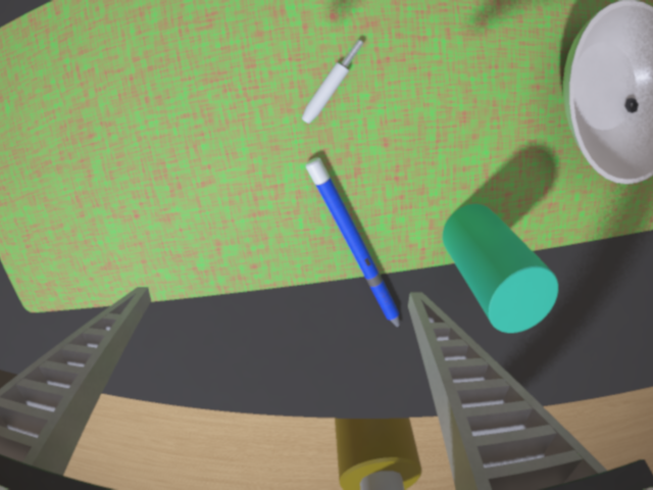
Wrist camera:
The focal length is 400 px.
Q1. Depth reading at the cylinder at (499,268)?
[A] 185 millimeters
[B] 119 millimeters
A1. A

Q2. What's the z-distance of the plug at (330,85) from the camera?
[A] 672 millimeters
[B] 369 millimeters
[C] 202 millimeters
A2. C

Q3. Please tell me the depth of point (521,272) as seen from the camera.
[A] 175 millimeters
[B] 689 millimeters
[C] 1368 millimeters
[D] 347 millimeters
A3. A

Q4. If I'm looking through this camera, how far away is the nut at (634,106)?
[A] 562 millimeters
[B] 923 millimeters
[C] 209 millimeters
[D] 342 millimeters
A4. C

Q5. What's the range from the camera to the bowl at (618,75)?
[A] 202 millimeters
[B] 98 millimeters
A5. A

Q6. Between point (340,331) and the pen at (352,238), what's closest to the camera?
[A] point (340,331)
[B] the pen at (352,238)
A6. B

